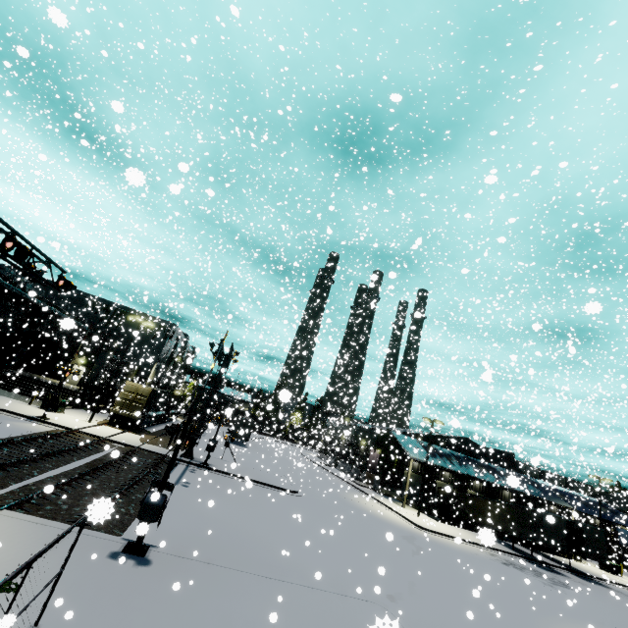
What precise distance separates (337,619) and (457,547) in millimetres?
21955

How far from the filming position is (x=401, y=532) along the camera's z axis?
80.4 ft

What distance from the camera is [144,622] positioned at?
6.91 m

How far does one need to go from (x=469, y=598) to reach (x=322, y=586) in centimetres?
939

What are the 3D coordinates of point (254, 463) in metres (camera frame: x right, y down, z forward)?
(-6.29, 15.85, 33.25)

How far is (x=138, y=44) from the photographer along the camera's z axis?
703cm

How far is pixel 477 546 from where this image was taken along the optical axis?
28.1 meters

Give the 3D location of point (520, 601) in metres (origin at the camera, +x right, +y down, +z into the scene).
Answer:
(11.20, 15.62, 17.03)

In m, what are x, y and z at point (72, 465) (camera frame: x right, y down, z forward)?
(-12.43, 7.79, 16.14)

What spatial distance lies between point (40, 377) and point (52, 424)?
1887 centimetres

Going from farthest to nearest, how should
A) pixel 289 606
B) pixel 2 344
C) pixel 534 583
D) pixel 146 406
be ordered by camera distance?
pixel 2 344 → pixel 146 406 → pixel 534 583 → pixel 289 606

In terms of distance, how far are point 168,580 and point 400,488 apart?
130 ft

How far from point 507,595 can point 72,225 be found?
92.0ft

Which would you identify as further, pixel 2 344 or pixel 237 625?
pixel 2 344

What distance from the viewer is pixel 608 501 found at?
188 feet

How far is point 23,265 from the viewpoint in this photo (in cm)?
1381

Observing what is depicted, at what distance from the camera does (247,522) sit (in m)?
16.0

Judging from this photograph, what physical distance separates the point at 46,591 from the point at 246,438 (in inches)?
1572

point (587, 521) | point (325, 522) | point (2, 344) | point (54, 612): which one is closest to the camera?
point (54, 612)

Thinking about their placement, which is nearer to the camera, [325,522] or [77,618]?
[77,618]

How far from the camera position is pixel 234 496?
19891 millimetres

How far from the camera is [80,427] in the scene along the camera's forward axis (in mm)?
24344

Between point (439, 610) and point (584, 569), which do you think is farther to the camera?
point (584, 569)
